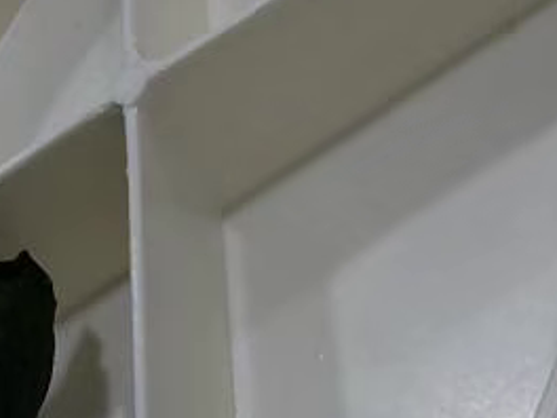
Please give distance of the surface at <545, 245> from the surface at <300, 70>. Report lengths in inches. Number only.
1.7
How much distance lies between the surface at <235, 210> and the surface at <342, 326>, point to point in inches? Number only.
0.9
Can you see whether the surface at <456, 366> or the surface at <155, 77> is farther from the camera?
surface at <456, 366>
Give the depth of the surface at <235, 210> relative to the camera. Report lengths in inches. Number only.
4.8
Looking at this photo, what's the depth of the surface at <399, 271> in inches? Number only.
4.8
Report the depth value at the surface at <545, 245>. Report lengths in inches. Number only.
4.7
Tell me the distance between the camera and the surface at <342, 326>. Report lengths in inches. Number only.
4.8
